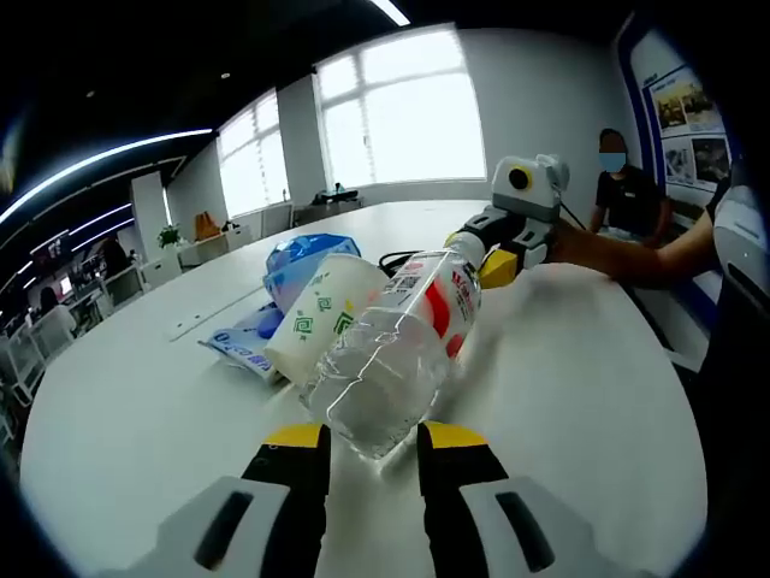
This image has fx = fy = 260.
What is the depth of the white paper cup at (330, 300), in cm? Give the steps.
Real size ≈ 9.5 cm
Edges: (275, 368), (364, 260)
Size in pixels = √((364 − 275)² + (368 − 260)²) = 140 px
Distance from the camera = focal length × real size ÷ size in pixels = 260 × 9.5 ÷ 140 = 17.6 cm
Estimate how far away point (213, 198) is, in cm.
382.3
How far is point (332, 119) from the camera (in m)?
2.325
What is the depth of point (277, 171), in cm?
300.4
